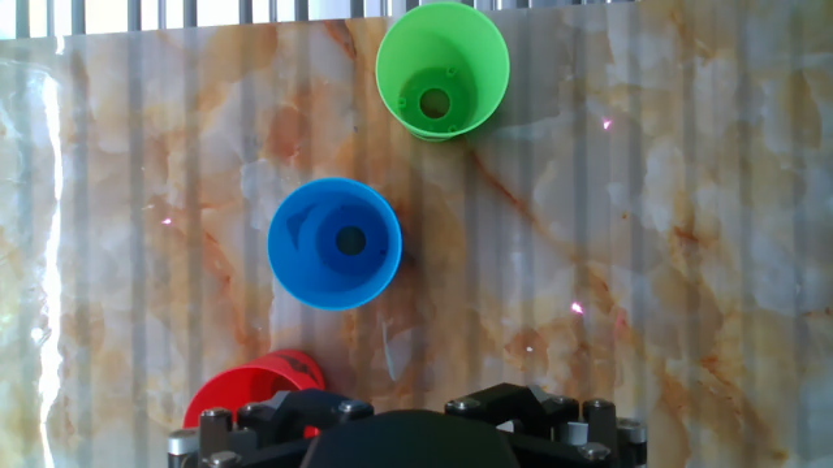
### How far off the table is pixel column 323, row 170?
0.0 centimetres

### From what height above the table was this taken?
41.9 centimetres

